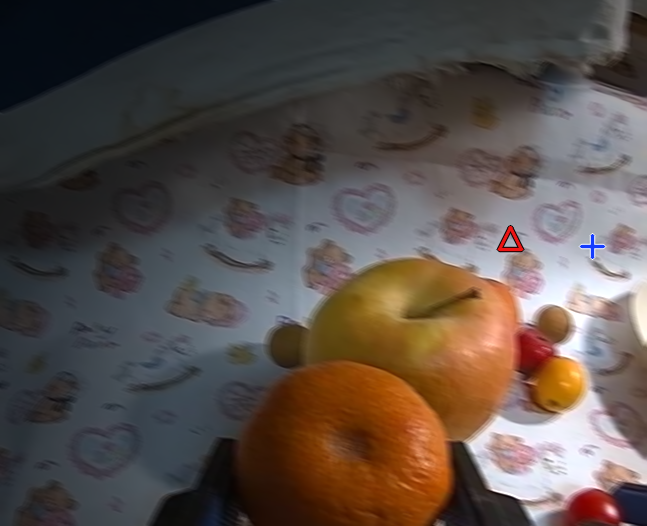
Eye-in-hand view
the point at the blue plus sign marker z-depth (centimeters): 30.5
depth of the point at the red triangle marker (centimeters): 30.1
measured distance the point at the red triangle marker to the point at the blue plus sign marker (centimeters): 6.7
